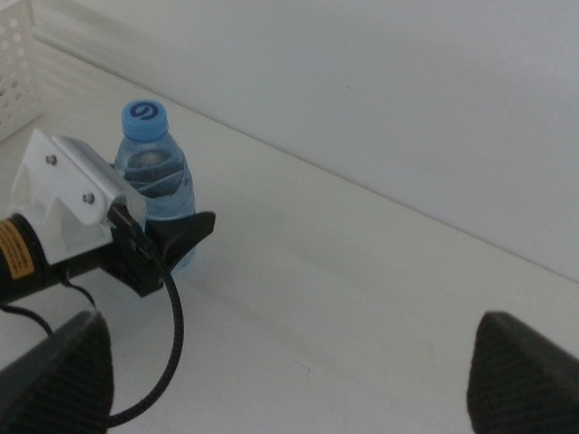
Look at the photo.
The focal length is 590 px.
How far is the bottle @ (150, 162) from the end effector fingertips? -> 31.6 cm
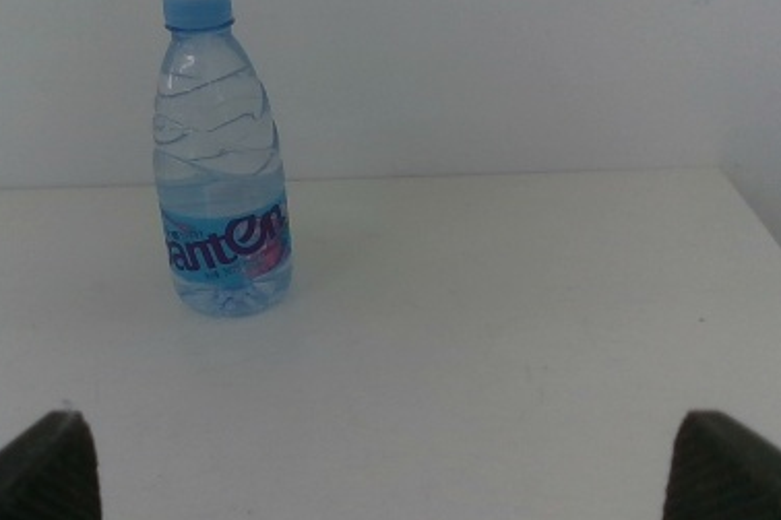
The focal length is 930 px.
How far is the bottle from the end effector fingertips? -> 35.1 cm
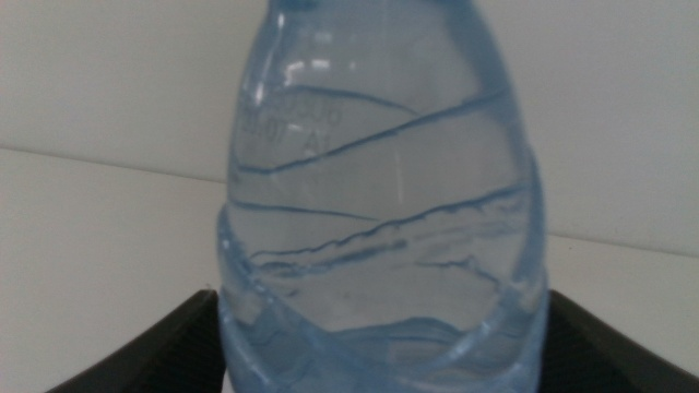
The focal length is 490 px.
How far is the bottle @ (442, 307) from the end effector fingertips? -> 12.6 cm
